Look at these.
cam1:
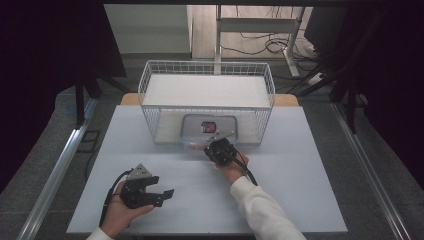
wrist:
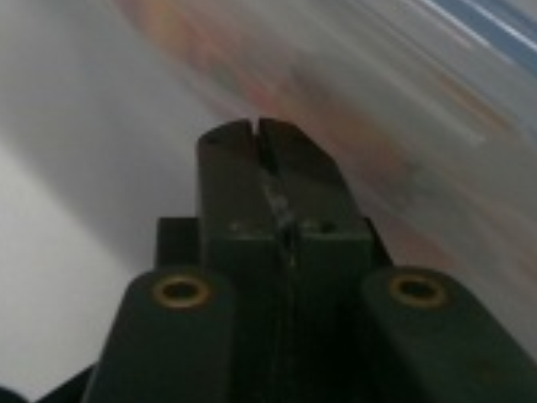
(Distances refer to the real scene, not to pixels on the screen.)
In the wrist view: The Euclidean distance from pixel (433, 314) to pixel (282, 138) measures 4.4 cm.
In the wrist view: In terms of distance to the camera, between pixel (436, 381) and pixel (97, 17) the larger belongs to pixel (97, 17).
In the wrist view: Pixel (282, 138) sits 10.7 cm from the camera.
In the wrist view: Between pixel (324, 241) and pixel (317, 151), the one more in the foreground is pixel (324, 241).
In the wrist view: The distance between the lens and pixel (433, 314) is 7.1 cm.
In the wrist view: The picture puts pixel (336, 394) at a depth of 8.3 cm.
